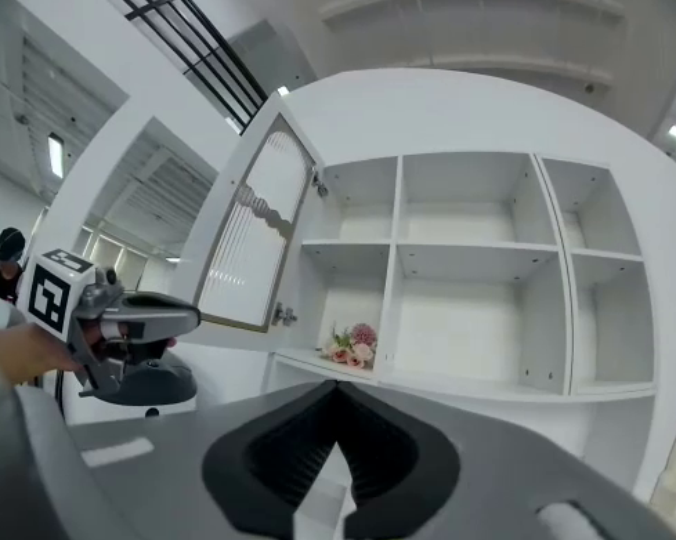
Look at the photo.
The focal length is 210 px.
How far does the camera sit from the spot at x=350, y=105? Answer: 122.8cm.
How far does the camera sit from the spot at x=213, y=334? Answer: 35.5cm.
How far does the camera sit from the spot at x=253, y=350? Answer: 44.0cm.
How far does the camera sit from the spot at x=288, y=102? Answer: 170.3cm.
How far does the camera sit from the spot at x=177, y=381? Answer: 59.1cm.
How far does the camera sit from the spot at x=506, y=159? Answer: 47.9cm.
